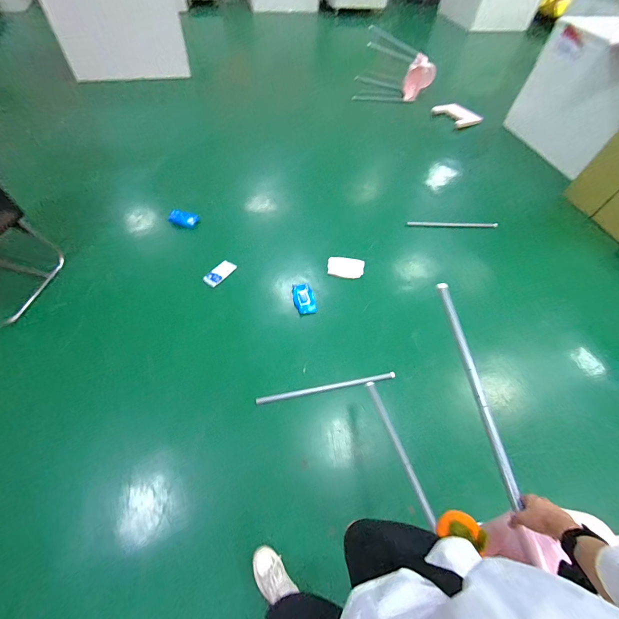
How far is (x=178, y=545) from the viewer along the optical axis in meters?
1.330

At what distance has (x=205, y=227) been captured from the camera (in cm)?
235.1

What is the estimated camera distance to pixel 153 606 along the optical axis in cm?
121.6

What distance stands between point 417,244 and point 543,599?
210.4cm

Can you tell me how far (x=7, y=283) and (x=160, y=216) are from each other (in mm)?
1009

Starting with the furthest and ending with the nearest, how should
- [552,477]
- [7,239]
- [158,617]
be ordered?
[552,477] → [7,239] → [158,617]

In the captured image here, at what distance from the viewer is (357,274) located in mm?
2071

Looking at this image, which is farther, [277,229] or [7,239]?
[277,229]

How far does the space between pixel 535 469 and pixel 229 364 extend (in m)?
1.921

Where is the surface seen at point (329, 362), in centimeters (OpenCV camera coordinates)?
(12.0, 31.3, 185.6)

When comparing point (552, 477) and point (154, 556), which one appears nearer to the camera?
point (154, 556)

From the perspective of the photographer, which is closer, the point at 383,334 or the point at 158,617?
the point at 158,617

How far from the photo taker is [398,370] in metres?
1.818

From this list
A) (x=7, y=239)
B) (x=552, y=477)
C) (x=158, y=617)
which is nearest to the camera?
(x=158, y=617)

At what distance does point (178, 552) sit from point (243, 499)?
317 millimetres

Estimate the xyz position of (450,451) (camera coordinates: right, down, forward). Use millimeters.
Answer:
(762, 763, 1701)

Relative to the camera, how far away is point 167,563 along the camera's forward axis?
4.257 feet

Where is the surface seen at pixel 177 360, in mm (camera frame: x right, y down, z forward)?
(-710, 274, 1655)

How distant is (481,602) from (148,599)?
4.876 ft

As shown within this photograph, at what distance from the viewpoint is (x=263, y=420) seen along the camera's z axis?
158.7 centimetres

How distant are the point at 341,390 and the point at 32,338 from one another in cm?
174.7

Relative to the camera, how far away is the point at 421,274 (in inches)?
86.37

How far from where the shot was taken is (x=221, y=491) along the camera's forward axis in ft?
4.850
